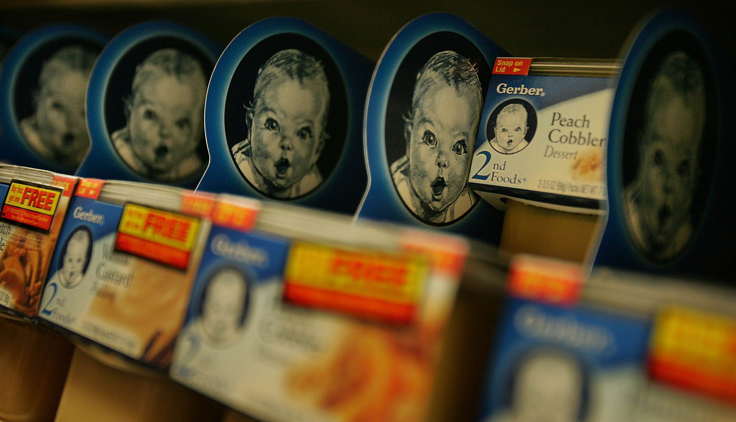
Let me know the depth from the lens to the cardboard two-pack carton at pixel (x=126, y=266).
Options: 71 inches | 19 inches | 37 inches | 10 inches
10 inches

